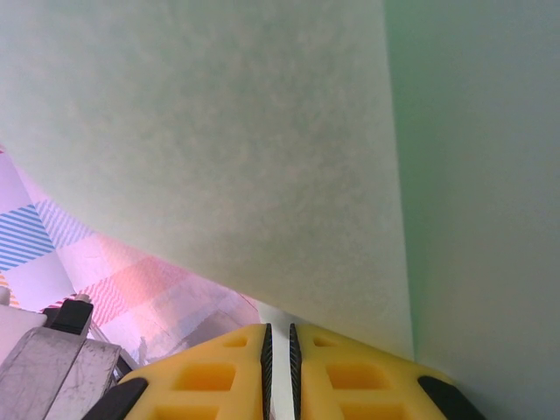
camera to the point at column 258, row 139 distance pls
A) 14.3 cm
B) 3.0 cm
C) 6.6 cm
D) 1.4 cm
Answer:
C
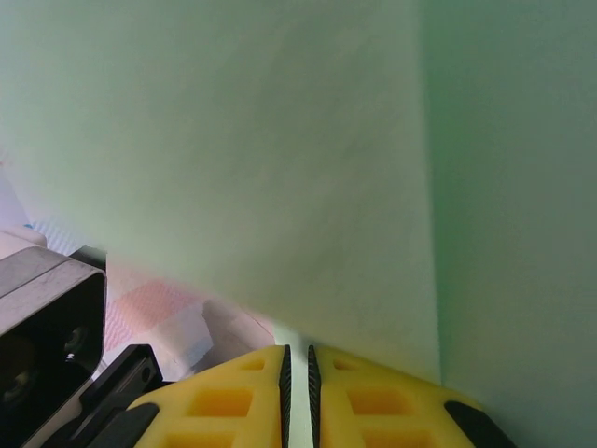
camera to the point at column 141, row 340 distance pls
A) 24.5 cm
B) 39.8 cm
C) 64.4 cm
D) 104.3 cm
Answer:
A
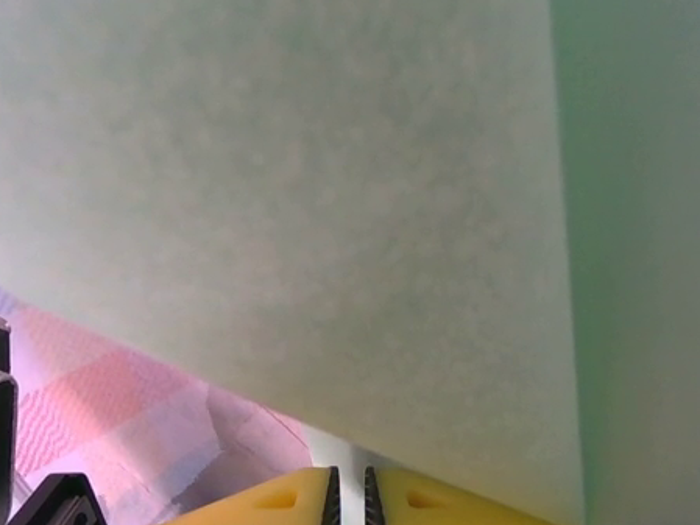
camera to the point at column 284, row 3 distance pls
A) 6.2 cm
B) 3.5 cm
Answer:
A
